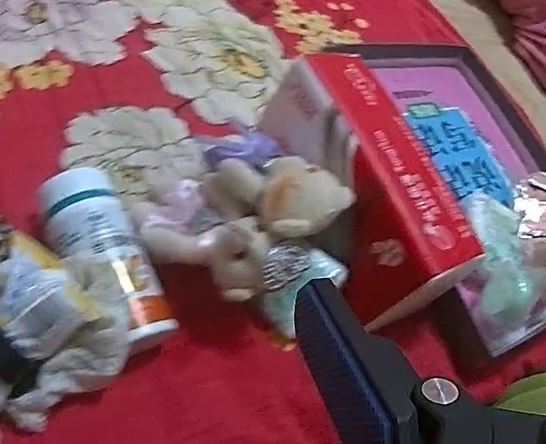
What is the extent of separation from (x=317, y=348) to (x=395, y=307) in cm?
21.2

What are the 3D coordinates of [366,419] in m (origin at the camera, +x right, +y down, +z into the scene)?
(0.018, 0.036, 0.090)

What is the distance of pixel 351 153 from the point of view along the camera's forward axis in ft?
1.06

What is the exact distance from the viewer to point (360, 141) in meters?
0.33

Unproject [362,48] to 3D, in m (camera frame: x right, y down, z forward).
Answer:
(0.093, -0.163, 0.486)

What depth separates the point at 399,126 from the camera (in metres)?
0.35

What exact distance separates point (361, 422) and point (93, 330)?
0.603ft

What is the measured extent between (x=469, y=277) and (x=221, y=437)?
9.48 inches

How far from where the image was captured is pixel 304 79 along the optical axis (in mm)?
346

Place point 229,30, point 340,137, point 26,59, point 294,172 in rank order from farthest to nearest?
point 229,30
point 26,59
point 340,137
point 294,172

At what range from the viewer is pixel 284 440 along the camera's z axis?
283mm

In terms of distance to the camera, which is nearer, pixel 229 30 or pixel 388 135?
pixel 388 135

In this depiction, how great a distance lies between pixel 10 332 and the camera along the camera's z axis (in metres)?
0.22

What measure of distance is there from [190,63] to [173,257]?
19.4 cm

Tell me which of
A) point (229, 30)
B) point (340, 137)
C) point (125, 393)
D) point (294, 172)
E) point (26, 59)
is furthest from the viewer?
point (229, 30)

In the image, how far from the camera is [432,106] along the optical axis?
20.37 inches

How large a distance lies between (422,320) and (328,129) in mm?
159

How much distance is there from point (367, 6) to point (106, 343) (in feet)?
1.67

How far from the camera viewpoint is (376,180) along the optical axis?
1.035ft

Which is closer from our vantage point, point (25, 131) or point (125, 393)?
point (125, 393)

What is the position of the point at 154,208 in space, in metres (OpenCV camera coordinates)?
(-0.075, -0.008, 0.328)

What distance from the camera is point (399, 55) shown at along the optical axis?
1.710ft

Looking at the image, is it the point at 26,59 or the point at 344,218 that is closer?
the point at 344,218
